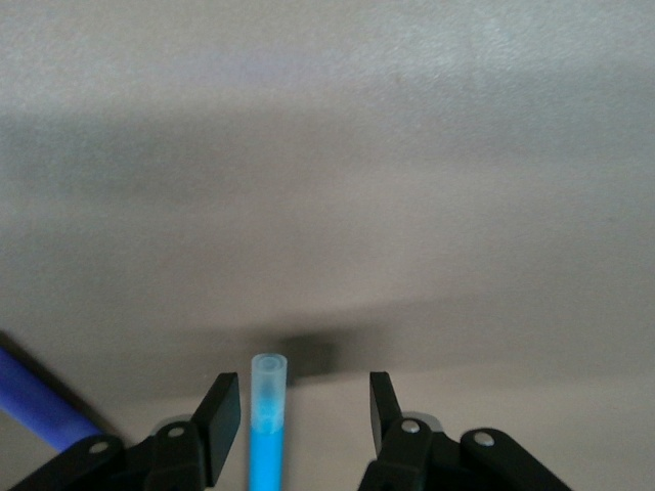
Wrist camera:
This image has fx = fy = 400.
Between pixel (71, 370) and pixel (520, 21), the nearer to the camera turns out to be pixel (520, 21).
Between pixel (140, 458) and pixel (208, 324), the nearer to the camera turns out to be pixel (140, 458).
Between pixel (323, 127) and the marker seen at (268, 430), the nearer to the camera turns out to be pixel (323, 127).
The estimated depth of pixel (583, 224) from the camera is 171 millimetres.
